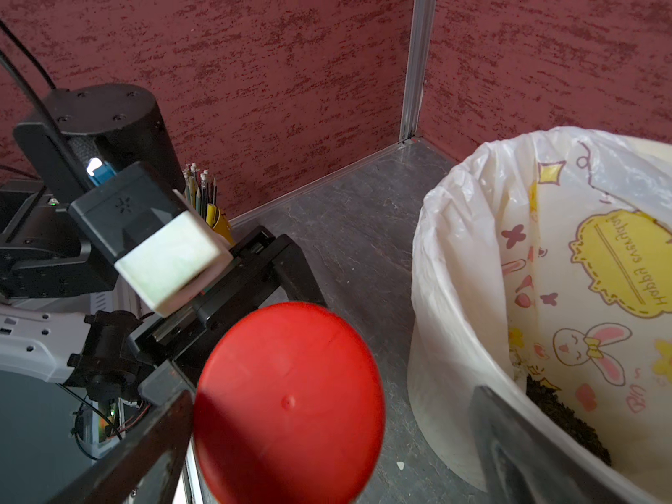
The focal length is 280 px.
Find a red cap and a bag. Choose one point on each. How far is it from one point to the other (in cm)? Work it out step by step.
Red cap: at (290, 396), depth ≈ 9.1 cm
Bag: at (576, 244), depth ≈ 26.1 cm
Gap in the image plane ≈ 24.6 cm
Depth gap = 26.1 − 9.1 = 17.0 cm
Straight-line distance = √(gap in the image plane² + depth gap²) = √(24.6² + 17.0²) = 29.9 cm
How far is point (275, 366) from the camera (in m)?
0.094
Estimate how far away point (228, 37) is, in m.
0.483
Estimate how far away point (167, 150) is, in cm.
17.2
